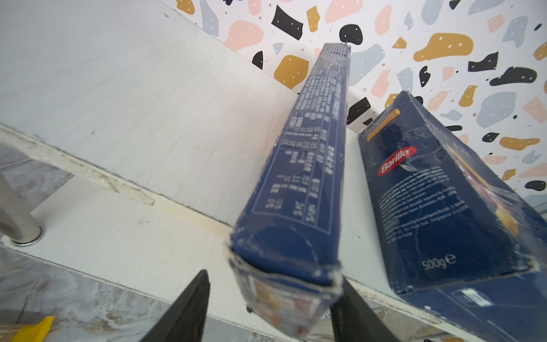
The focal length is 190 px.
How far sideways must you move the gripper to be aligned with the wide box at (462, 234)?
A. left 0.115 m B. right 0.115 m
B
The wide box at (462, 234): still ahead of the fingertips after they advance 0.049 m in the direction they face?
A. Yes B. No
B
